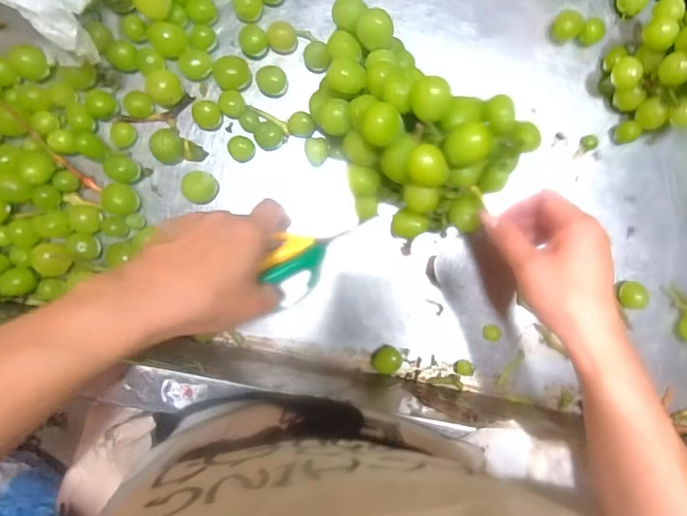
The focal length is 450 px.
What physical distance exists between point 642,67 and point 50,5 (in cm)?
44.9

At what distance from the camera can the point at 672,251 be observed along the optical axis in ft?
1.32

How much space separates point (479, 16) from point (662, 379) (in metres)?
0.39

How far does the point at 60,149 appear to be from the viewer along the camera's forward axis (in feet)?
1.31

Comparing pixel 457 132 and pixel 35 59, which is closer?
pixel 457 132

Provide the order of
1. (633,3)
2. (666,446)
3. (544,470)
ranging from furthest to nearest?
1. (633,3)
2. (544,470)
3. (666,446)

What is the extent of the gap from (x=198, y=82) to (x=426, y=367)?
1.045ft

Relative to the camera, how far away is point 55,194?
406 millimetres

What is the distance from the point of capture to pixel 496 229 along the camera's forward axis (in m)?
0.31

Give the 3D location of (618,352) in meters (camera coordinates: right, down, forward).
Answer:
(0.171, 0.059, 0.258)

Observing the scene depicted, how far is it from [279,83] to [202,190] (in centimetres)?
11.2

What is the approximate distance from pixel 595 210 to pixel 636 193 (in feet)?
0.16

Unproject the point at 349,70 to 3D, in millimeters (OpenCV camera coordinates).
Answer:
(6, -134, 326)

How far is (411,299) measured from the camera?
1.332 ft

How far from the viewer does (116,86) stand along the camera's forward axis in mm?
412

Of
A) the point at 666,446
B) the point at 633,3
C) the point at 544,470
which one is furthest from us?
the point at 633,3

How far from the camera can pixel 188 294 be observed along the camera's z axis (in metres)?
0.28

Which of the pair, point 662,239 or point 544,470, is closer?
point 544,470

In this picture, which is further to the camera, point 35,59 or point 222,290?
point 35,59

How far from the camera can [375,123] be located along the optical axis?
1.014 ft

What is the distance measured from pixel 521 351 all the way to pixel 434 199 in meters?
0.19

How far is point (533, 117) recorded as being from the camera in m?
0.40

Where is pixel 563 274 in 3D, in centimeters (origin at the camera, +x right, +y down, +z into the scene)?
(13.9, 1.1, 26.6)
